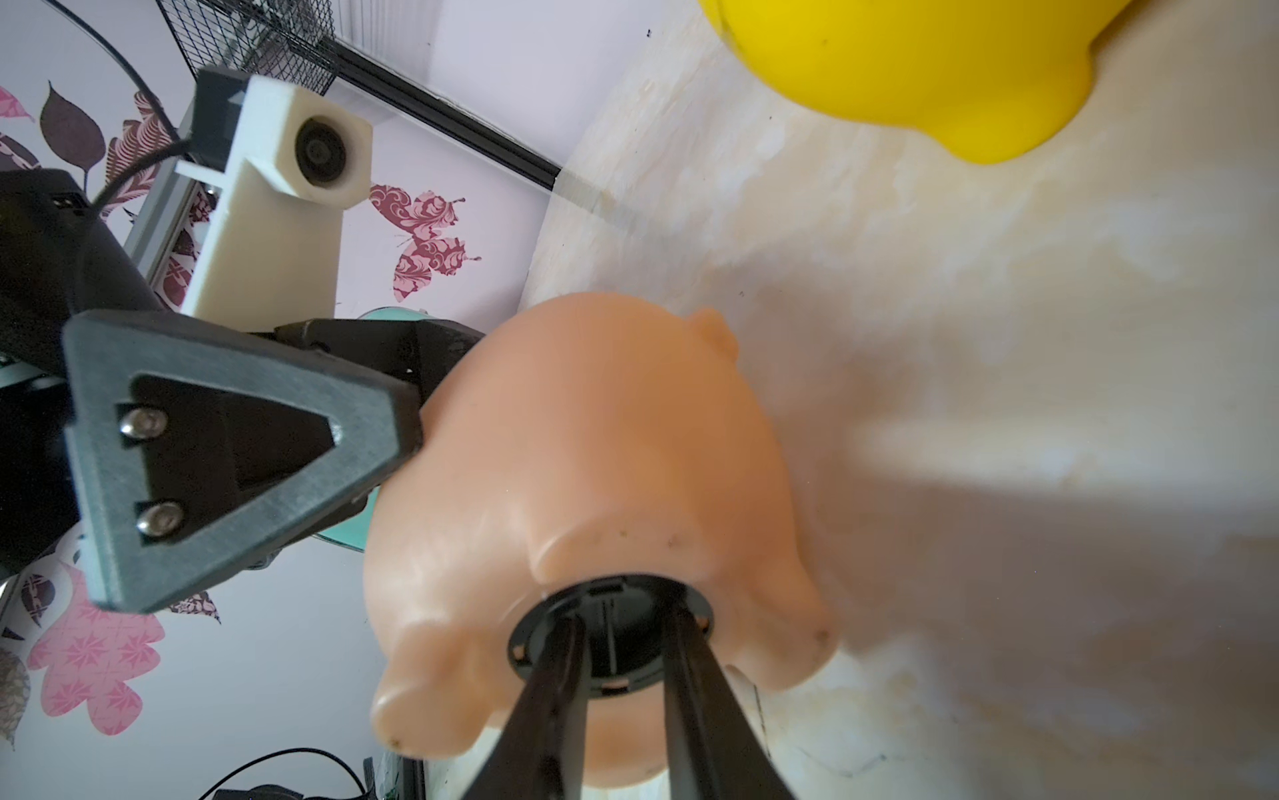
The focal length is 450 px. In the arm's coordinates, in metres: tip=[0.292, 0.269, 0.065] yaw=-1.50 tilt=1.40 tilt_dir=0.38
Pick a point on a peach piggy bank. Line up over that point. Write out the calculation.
Peach piggy bank: pixel (597, 462)
Going straight down, the gripper lands at: (626, 641)
Error right in the image ~ 0.027 m (measured parallel to the ground, though from here the point appears left of the landing spot)
Error up in the image ~ 0.018 m
Image right, in the arm's axes = (cos(yaw), sin(yaw)) = (cos(-1.50), sin(-1.50)) = (0.071, -0.997)
Image up, in the arm's axes = (-sin(yaw), cos(yaw)) = (0.997, 0.071)
Move = error right * image right + error up * image up = 0.027 * (0.071, -0.997) + 0.018 * (0.997, 0.071) = (0.020, -0.026) m
New position = tip + move = (0.292, 0.269) + (0.020, -0.026) = (0.312, 0.243) m
Distance to move = sqrt(0.020**2 + (-0.026)**2) = 0.033 m
Already lined up (within 0.02 m)? 0.033 >= 0.02, so no
